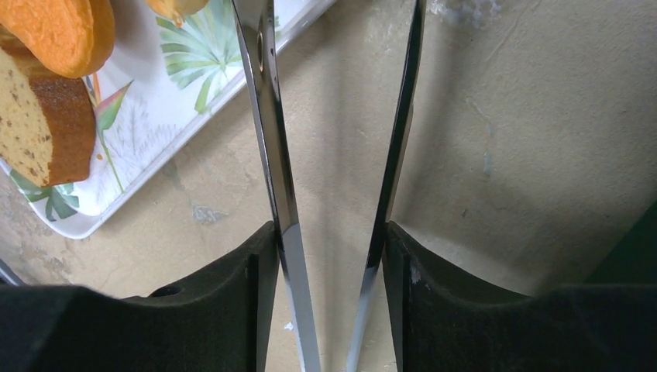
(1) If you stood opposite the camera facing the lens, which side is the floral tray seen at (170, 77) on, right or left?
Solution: right
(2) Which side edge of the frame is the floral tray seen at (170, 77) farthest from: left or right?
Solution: right
